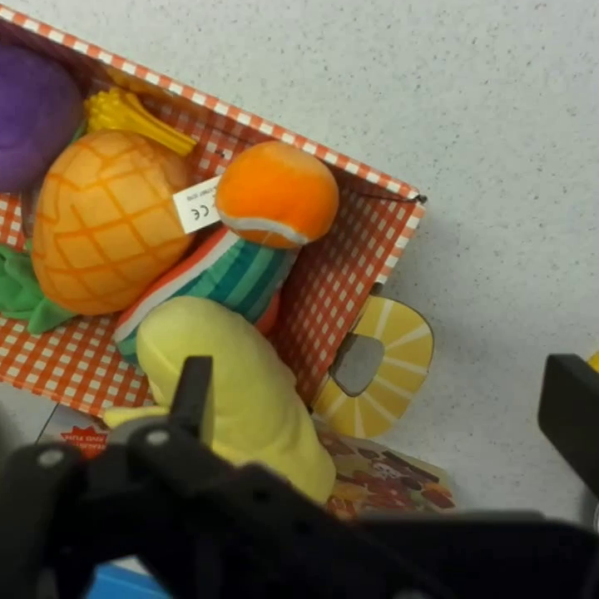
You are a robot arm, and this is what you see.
[request] If a finger tracing straight across the picture must touch the pineapple plush at pixel (107,225) before the banana plush toy, does it start from the left or right?
[reply] left
[request] If the banana plush toy should be pushed away from the pineapple plush at pixel (107,225), do the fingers go on its right or left side in the camera image?
[reply] left
